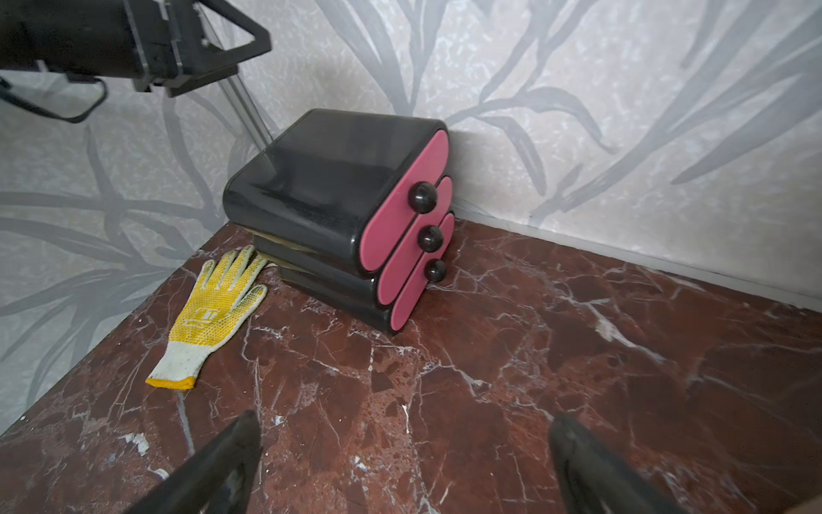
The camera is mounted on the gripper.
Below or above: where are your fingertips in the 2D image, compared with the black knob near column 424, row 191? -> Below.
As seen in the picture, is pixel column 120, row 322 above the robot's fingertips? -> Yes.
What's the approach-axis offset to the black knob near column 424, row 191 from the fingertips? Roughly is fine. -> 0.23 metres.
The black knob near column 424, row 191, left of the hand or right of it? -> Right.
